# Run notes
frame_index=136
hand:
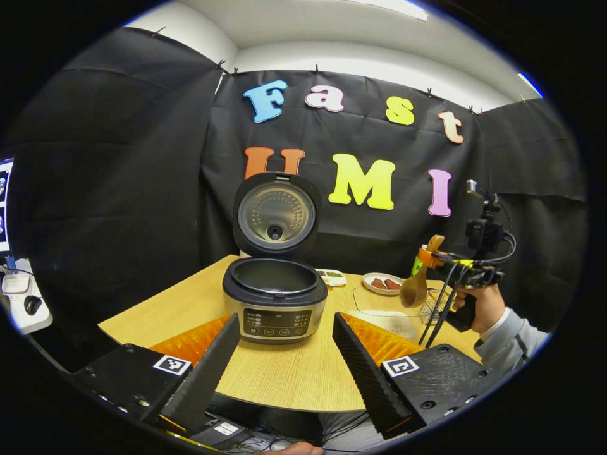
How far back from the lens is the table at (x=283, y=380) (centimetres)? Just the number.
24.0

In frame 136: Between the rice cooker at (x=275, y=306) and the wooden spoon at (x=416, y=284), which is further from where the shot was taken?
wooden spoon

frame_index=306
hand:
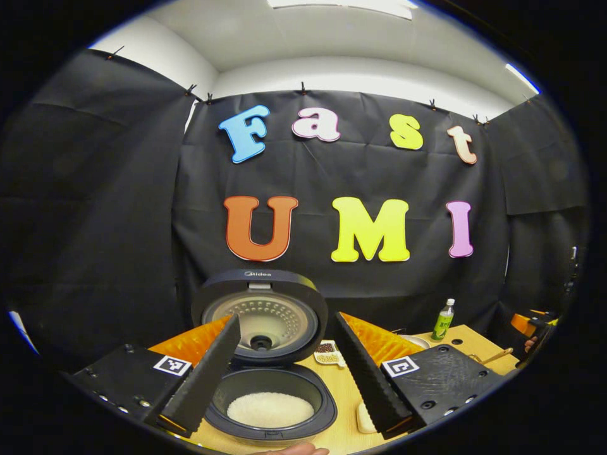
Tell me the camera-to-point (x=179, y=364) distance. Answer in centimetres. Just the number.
5.9

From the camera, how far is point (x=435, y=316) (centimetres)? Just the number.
72.6

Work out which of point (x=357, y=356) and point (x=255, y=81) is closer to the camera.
point (x=357, y=356)

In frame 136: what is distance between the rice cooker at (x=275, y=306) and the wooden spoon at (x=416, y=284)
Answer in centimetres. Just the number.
29.2

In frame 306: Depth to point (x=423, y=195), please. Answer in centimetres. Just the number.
80.8

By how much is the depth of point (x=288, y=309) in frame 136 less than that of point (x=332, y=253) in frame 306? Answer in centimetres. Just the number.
47.2

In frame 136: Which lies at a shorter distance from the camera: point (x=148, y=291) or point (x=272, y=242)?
point (x=272, y=242)

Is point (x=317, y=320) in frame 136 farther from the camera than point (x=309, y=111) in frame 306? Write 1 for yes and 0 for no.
0

